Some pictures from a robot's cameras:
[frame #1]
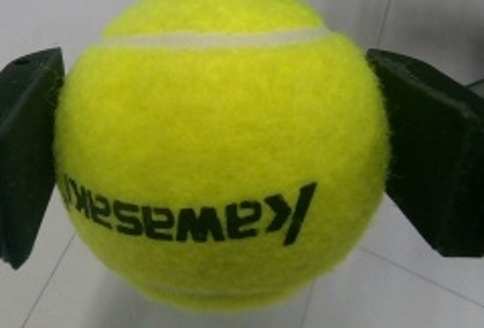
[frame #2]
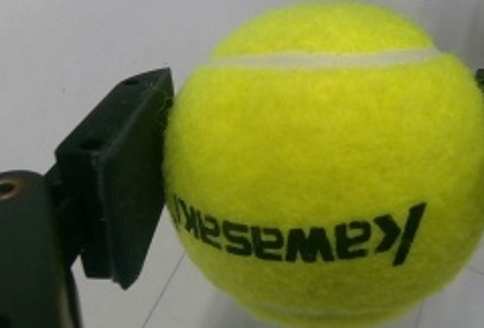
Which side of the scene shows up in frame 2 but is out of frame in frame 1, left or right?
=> left
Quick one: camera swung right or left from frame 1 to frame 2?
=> left
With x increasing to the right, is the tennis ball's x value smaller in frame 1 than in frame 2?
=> yes
